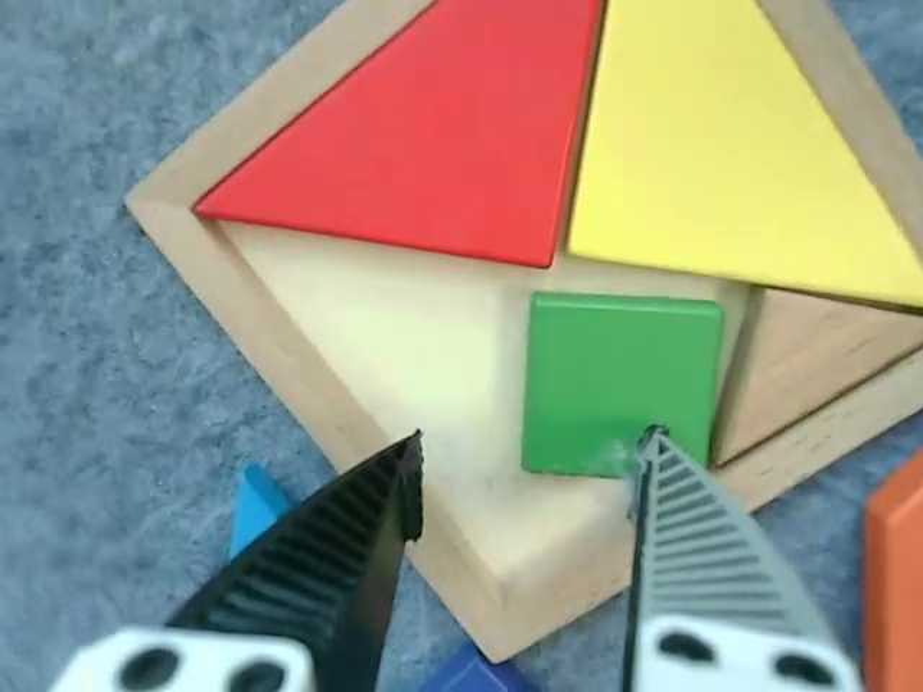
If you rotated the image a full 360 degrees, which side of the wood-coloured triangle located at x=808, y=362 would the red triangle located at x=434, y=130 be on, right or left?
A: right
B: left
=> B
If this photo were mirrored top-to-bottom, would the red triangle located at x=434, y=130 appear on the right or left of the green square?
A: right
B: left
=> B
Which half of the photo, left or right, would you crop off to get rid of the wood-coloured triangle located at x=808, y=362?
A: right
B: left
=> A
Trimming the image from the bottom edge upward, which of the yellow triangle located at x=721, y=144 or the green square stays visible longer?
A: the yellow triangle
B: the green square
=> A
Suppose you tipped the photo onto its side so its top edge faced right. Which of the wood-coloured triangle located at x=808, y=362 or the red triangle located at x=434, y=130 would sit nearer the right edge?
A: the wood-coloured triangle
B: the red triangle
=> B
